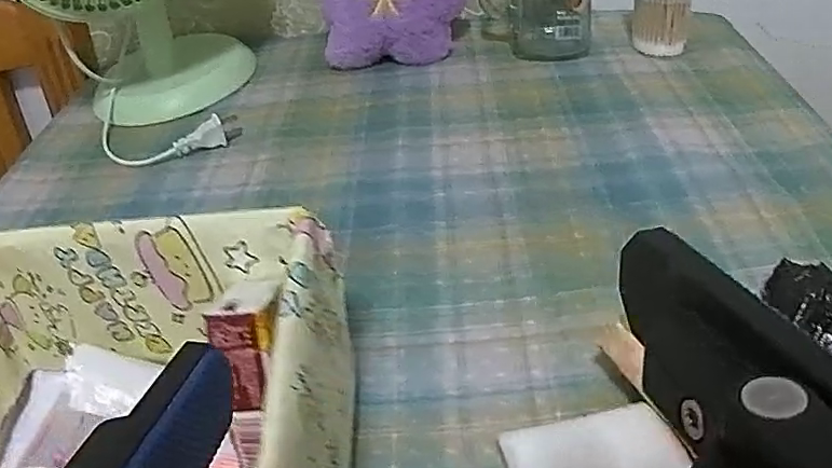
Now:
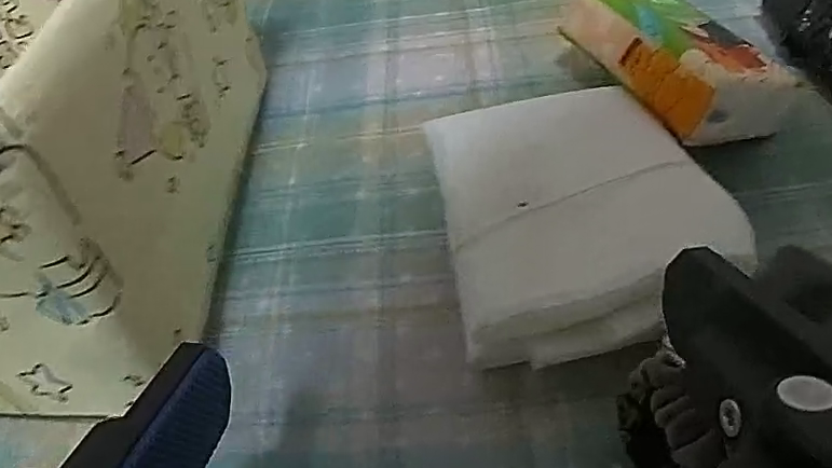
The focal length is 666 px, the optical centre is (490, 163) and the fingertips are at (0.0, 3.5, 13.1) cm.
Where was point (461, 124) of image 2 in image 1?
[528, 441]
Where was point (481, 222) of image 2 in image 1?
out of view
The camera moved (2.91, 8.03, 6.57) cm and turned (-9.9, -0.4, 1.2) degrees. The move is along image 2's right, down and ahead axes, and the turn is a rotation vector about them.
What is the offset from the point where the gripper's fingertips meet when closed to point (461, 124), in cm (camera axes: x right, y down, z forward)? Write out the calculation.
In image 1: (528, 441)
Lens distortion: too large to triangulate
Depth ≈ 20.6 cm
Right of the camera = (x - centre x) × depth / focal length = (461 - 490) × 20.6 / 666 = -0.9 cm
Down from the camera = (y - centre y) × depth / focal length = (124 - 163) × 20.6 / 666 = -1.2 cm
Offset = (right, down, depth) - fingertips = (-0.9, -1.2, 20.6) - (0.0, 3.5, 13.1) = (-0.9, -4.7, 7.5) cm
Would the fingertips close on that exact spot? no
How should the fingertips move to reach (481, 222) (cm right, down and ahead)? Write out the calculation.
In image 1: out of view, so can't triangulate
Depth ≈ 17.3 cm
Right of the camera = (x - centre x) × depth / focal length = (481 - 490) × 17.3 / 666 = -0.2 cm
Down from the camera = (y - centre y) × depth / focal length = (222 - 163) × 17.3 / 666 = 1.5 cm
Offset = (right, down, depth) - fingertips = (-0.2, 1.5, 17.3) - (0.0, 3.5, 13.1) = (-0.2, -2.0, 4.2) cm
Would the fingertips close on that exact spot? no
